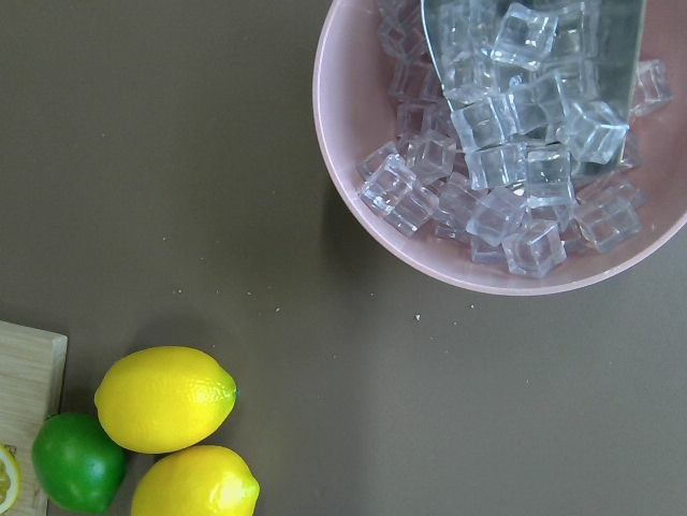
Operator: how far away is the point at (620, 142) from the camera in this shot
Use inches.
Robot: 9.5
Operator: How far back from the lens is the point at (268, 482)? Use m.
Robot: 0.364
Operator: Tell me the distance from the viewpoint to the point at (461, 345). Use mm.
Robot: 344
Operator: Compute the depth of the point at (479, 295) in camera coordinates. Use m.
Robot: 0.341
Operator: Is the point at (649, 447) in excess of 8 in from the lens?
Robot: yes
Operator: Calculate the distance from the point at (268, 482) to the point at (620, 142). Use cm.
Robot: 31.6
